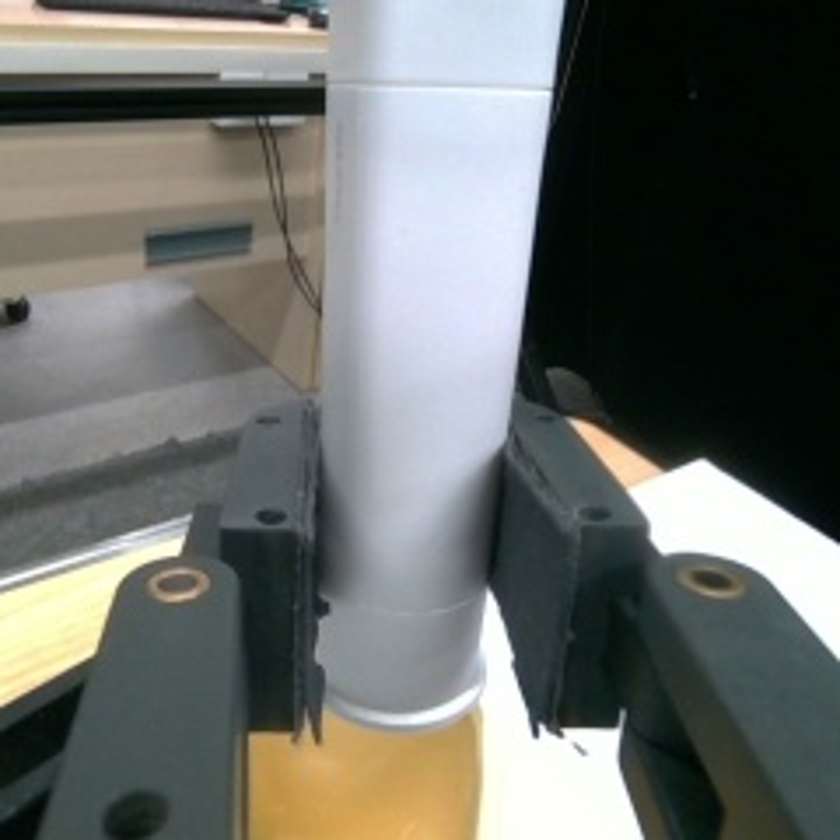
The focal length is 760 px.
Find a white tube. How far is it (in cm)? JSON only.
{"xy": [442, 64], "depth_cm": 7.3}
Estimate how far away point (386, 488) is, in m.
0.090
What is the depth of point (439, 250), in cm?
8.0
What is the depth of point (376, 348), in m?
0.084
